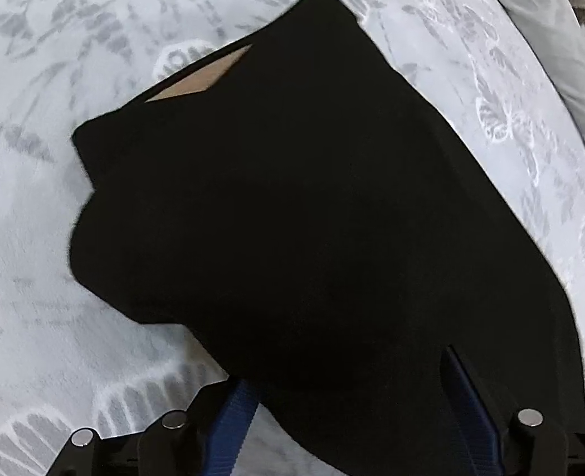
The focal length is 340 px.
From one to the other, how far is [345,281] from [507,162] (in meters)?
0.257

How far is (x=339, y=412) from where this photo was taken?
0.452 ft

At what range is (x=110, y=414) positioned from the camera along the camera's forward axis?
103 millimetres

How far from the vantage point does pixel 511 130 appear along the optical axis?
322mm

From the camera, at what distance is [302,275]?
0.463 ft

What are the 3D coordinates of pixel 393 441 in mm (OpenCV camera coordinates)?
(47, 101, 143)

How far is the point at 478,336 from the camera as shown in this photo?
18.5cm

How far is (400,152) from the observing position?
182 mm

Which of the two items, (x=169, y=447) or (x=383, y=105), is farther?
(x=383, y=105)

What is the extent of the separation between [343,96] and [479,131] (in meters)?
0.181

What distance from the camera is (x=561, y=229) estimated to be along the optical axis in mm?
340

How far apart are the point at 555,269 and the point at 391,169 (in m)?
0.283

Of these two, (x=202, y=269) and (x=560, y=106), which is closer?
(x=202, y=269)

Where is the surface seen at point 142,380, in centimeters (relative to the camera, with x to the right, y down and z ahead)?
(-5.8, 5.1, 11.3)

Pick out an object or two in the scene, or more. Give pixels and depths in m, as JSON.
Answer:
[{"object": "tan label", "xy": [198, 78], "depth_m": 0.143}]

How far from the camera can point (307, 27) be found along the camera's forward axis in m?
0.170

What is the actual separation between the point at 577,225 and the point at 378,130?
438 millimetres

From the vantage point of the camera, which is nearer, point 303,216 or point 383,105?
point 303,216
